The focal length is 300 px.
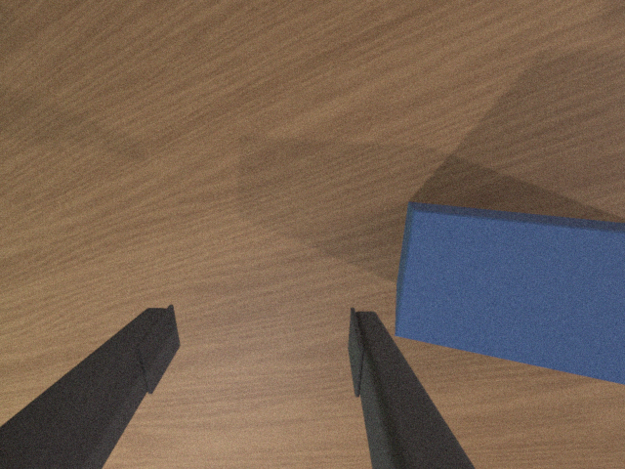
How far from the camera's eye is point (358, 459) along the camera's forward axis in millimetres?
236

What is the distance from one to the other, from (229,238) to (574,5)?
255mm

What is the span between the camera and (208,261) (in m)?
0.248

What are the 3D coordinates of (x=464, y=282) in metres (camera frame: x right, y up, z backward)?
(0.062, -0.020, -0.122)

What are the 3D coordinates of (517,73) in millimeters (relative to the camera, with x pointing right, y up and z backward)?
(117, 92, -172)

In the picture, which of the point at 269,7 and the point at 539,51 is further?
the point at 269,7

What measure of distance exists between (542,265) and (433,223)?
42 mm

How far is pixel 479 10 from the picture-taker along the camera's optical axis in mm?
172

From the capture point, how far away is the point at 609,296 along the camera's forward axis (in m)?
0.109

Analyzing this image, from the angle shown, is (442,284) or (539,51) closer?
(442,284)

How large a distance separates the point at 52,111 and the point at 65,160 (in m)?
0.044

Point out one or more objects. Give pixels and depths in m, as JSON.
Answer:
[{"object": "block", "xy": [515, 287], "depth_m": 0.118}]

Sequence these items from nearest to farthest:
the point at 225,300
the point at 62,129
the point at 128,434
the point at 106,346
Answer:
the point at 106,346 → the point at 225,300 → the point at 62,129 → the point at 128,434

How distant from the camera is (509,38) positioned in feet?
0.558

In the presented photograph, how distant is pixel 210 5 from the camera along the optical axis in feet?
0.708

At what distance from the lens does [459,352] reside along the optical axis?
0.203m

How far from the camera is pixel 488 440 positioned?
20.6 centimetres

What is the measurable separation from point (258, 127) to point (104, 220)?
0.171 metres
